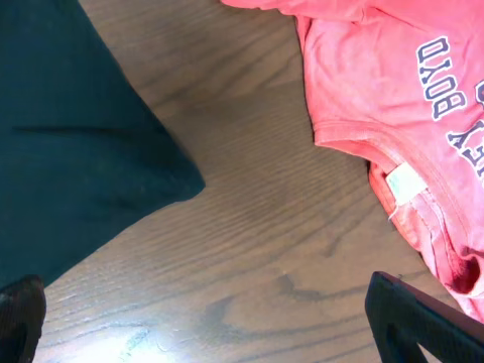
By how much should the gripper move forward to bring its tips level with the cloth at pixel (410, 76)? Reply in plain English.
Depth-wise, along the approach, the cloth at pixel (410, 76) lies in front of the fingers by 288 mm.

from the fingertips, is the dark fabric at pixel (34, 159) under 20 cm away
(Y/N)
N

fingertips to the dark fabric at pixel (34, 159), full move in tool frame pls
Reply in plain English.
In the gripper's frame, the offset from the fingertips to the dark fabric at pixel (34, 159) is 155 mm to the left, 36 mm down and 206 mm forward.

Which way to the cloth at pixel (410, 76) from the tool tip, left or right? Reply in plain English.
The cloth at pixel (410, 76) lies to the gripper's right.

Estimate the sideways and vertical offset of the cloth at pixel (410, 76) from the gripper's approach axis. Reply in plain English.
The alignment correction needed for the cloth at pixel (410, 76) in the gripper frame is 219 mm to the right and 29 mm up.

